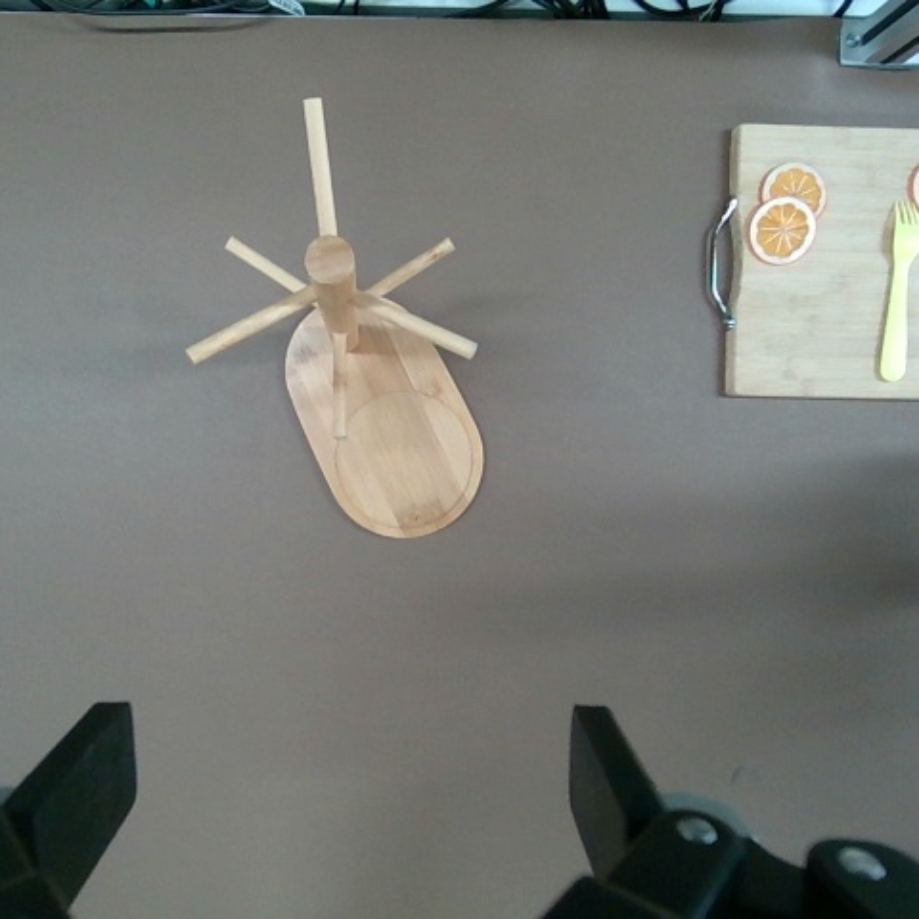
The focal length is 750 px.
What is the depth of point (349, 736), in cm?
66.4
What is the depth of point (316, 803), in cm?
66.5
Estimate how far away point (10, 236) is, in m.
0.631
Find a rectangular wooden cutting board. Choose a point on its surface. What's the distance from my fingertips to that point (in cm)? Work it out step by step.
Where the fingertips would meet: at (351, 748), depth ≈ 16.4 cm
Rectangular wooden cutting board: at (806, 339), depth ≈ 65.5 cm
Ahead = object depth - fingertip depth = 65.5 - 16.4 = 49.1 cm
Right of the fingertips ≈ 37.4 cm
Down from the fingertips ≈ -17.6 cm
Total distance = √(ahead² + right² + down²) = √(49.1² + 37.4² + (-17.6)²) = 64.2 cm
